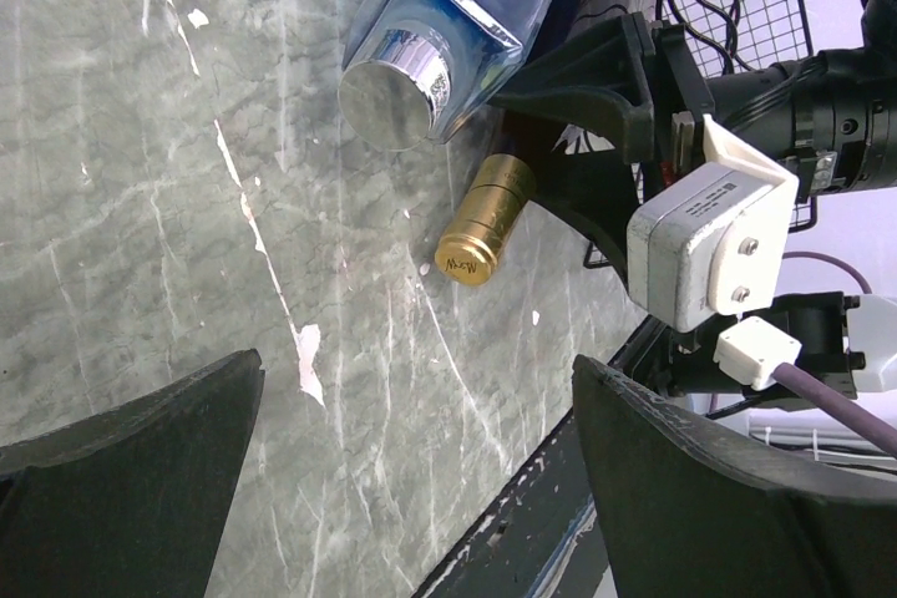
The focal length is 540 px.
how far left-right is the silver cap relative to the hand
[mm] Roughly is fine. 8 mm to the left
The blue bottle closer than 80 mm to the fingertips? True or false? false
Moving forward 170 mm along where it's aimed, does the hand stay short of the silver cap? True or false? false
